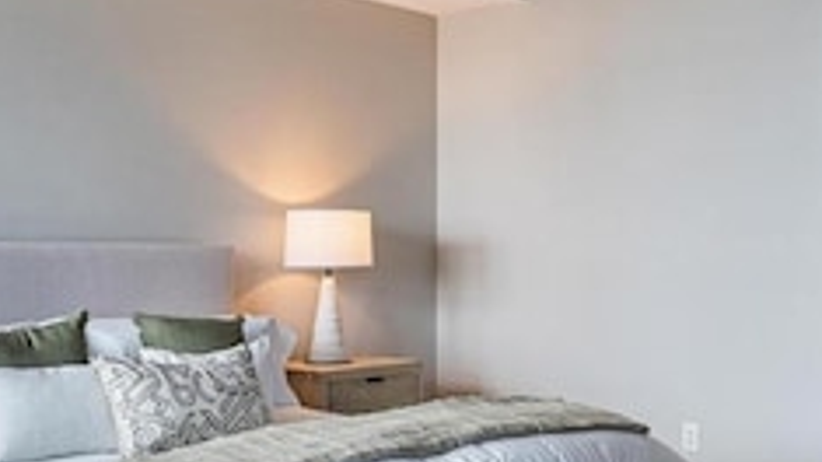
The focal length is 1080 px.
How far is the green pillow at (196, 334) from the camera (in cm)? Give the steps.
Endpoints: (136, 332), (245, 336)
Physical size ≈ 38.2 cm
Size in pixels = √((245 − 136)² + (336 − 332)²) = 109 px
Distance from the camera = focal length × physical size ÷ size in pixels = 1080 × 38.2 ÷ 109 = 378.5 cm
